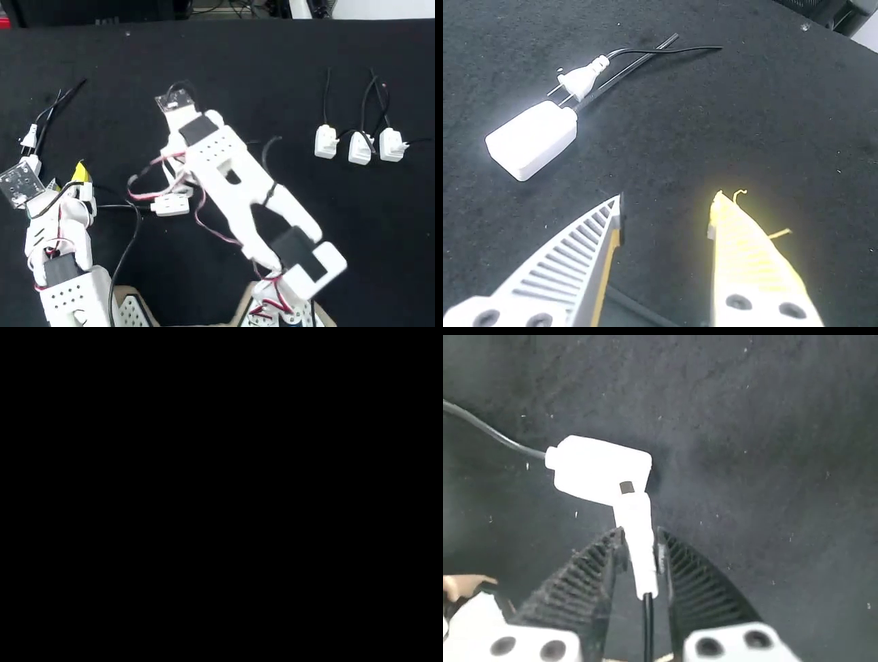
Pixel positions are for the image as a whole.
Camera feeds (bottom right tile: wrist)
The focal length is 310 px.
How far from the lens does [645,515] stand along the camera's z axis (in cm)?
13.4

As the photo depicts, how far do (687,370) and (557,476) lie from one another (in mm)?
89

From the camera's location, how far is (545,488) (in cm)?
18.8

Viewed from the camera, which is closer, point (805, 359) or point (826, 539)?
point (805, 359)

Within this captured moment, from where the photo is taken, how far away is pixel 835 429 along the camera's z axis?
0.536 ft

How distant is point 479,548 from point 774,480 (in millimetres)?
197

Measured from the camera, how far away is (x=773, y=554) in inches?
7.87

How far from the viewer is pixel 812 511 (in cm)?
18.5

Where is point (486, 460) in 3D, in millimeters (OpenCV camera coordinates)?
(-100, -19, 183)

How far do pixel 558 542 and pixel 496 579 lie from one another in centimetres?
6.1

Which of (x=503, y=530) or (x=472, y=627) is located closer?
(x=503, y=530)

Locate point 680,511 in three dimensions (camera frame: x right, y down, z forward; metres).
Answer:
(0.015, 0.011, 0.190)

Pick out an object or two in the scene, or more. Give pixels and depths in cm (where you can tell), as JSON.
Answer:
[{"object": "white socket block", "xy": [596, 467], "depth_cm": 16.4}, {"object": "dark cable", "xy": [491, 434]}, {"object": "white plug", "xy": [635, 514], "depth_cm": 13.2}]

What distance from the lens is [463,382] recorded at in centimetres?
16.3

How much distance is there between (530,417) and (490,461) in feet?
0.129

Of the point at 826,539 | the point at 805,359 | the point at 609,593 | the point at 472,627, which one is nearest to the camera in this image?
the point at 609,593

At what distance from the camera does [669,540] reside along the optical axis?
0.125 m

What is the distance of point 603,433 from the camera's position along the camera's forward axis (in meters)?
0.171
